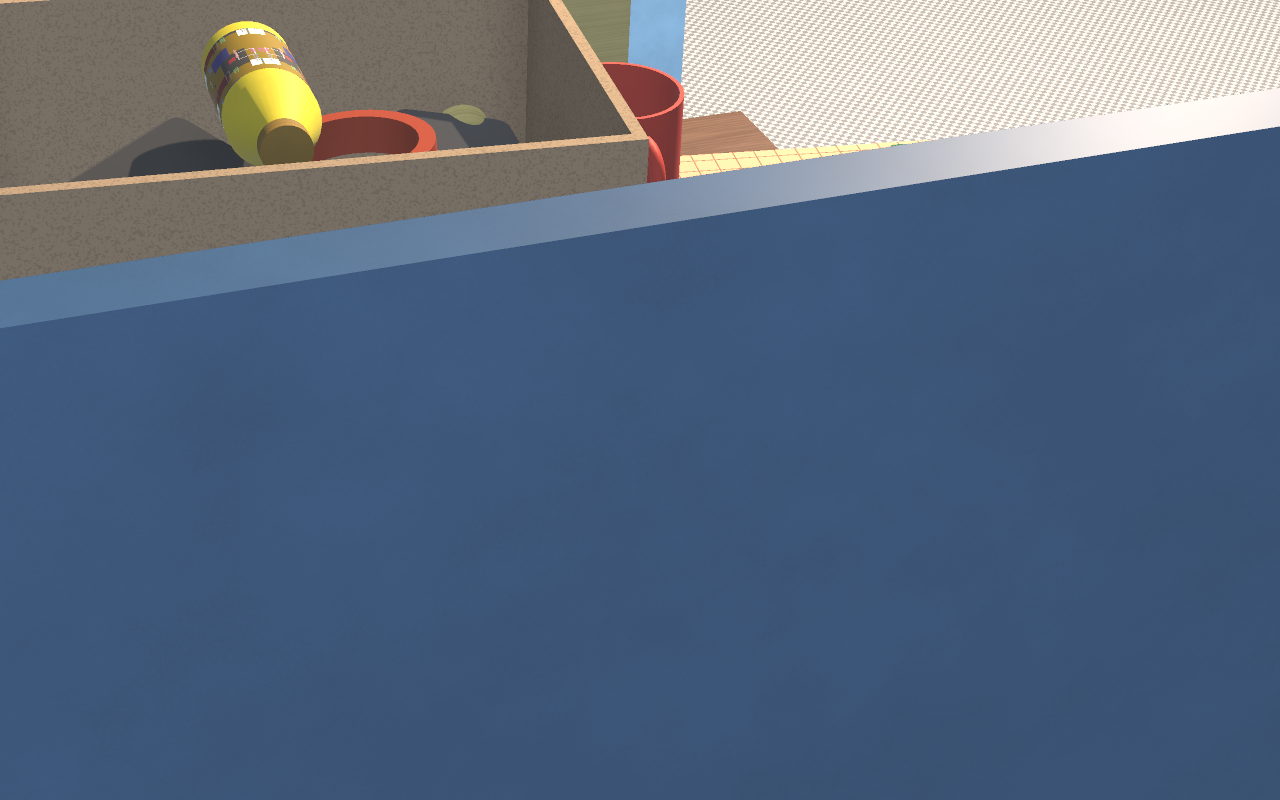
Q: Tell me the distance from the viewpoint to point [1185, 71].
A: Roughly 3.62m.
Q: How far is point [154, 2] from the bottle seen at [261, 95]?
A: About 0.19m.
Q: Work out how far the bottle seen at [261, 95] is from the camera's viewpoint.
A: Looks like 1.29m.
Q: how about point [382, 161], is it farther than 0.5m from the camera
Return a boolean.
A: True
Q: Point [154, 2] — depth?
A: Estimated at 1.43m.
